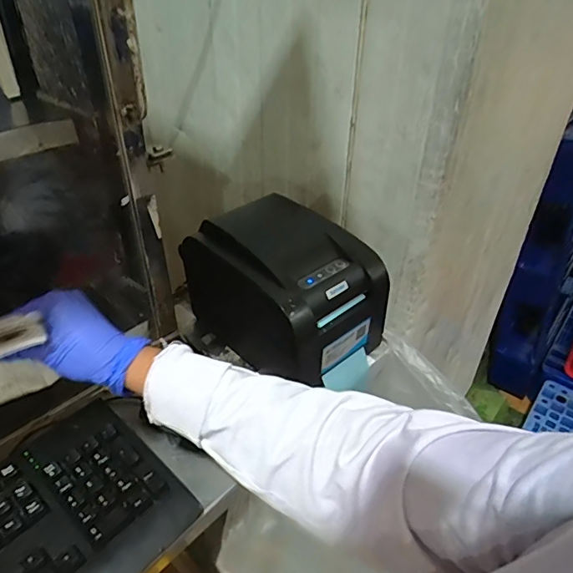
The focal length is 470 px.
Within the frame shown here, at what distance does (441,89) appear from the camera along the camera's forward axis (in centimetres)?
55.1

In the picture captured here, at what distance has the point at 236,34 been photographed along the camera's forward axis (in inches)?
27.26

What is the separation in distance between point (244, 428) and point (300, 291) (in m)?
0.162

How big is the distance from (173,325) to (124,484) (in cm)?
21.3

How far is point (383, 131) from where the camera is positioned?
2.015ft

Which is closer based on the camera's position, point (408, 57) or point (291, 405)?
point (291, 405)

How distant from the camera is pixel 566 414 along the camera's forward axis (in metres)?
1.596

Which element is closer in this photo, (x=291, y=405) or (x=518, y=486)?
(x=518, y=486)

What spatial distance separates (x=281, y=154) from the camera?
0.749m

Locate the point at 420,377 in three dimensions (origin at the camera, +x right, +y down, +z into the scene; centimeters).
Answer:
(17.4, 11.9, 61.4)

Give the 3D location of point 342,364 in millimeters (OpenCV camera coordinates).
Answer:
(66, 92, 556)

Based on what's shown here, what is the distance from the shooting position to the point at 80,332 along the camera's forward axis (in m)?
0.388

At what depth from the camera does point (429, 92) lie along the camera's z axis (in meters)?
0.560

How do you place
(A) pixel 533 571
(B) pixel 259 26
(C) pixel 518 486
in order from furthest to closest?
(B) pixel 259 26 → (C) pixel 518 486 → (A) pixel 533 571

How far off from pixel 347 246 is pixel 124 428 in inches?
12.17

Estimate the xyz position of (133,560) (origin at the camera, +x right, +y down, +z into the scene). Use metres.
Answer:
(-0.129, 0.230, 0.399)

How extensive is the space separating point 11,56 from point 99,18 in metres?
0.207

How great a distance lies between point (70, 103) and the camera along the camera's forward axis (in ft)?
1.659

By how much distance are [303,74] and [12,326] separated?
0.494 meters

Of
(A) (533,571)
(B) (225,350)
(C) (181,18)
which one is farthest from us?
(C) (181,18)

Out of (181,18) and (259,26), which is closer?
(259,26)

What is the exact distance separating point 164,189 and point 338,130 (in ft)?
1.502

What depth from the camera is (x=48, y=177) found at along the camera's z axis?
2.344ft
